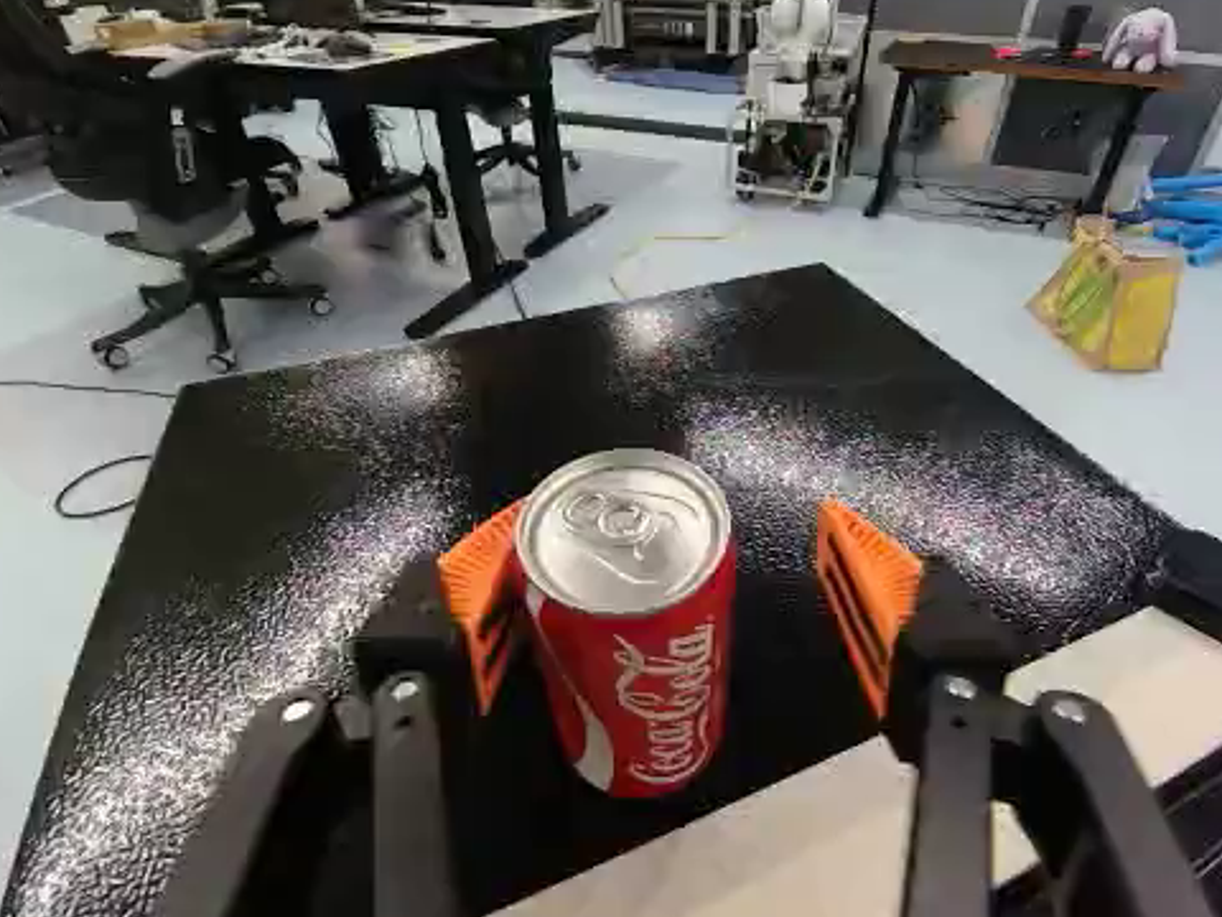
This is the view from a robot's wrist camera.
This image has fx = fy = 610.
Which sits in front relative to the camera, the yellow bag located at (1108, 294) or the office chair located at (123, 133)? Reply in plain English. The office chair is nearer.
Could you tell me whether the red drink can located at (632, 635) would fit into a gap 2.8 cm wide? no
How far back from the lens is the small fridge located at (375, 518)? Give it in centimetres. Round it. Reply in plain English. The small fridge located at (375, 518) sits about 30 cm away.
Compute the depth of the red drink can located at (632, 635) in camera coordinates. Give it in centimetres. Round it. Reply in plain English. It's about 14 cm away.
